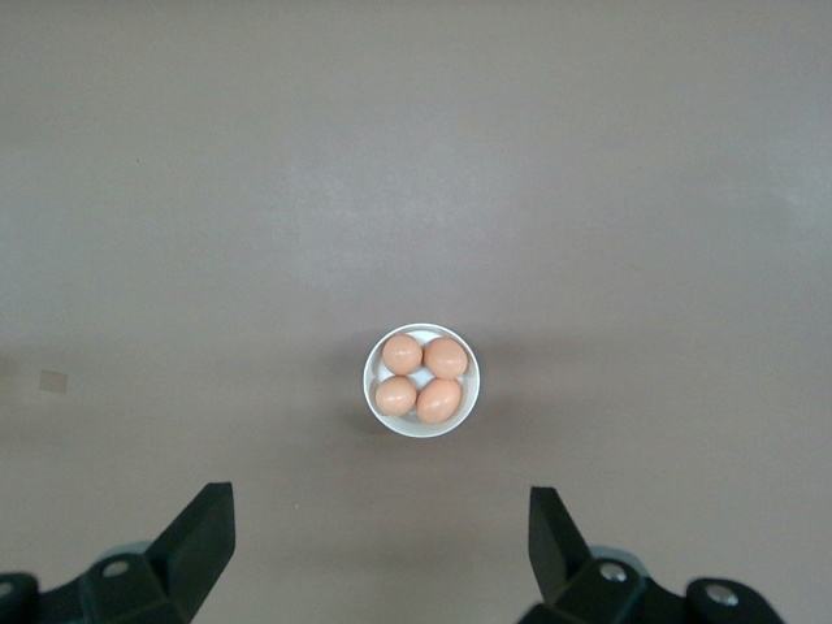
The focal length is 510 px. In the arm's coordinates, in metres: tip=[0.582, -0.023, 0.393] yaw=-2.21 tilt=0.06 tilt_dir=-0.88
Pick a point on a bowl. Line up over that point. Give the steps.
Bowl: pixel (408, 425)
Going straight down, the gripper lands at: (400, 352)
Offset right in the picture ≈ 0.007 m
Offset up in the picture ≈ -0.080 m
Picture right, in the arm's axes = (cos(yaw), sin(yaw)) = (cos(-2.21), sin(-2.21)) = (-0.597, -0.803)
Picture up, in the arm's axes = (-sin(yaw), cos(yaw)) = (0.803, -0.597)
Move = offset right × picture right + offset up × picture up = 0.007 × (-0.597, -0.803) + (-0.080) × (0.803, -0.597) = (-0.068, 0.042) m
Goal = tip + move = (0.582, -0.023) + (-0.068, 0.042) = (0.514, 0.019) m
Length of the move = √((-0.068)² + 0.042²) = 0.080 m
Lined up already (within 0.02 m)? 0.080 ≥ 0.02, so no
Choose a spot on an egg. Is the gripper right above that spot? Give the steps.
Egg: pixel (440, 397)
Going straight down, the gripper lands at: (400, 352)
Offset right in the picture ≈ 0.040 m
Offset up in the picture ≈ -0.047 m
Picture right, in the arm's axes = (cos(yaw), sin(yaw)) = (cos(-2.21), sin(-2.21)) = (-0.597, -0.803)
Picture up, in the arm's axes = (-sin(yaw), cos(yaw)) = (0.803, -0.597)
Move = offset right × picture right + offset up × picture up = 0.040 × (-0.597, -0.803) + (-0.047) × (0.803, -0.597) = (-0.062, -0.004) m
Goal = tip + move = (0.582, -0.023) + (-0.062, -0.004) = (0.520, -0.027) m
Length of the move = √((-0.062)² + (-0.004)²) = 0.062 m
Lined up (within 0.02 m)? 0.062 ≥ 0.02, so no
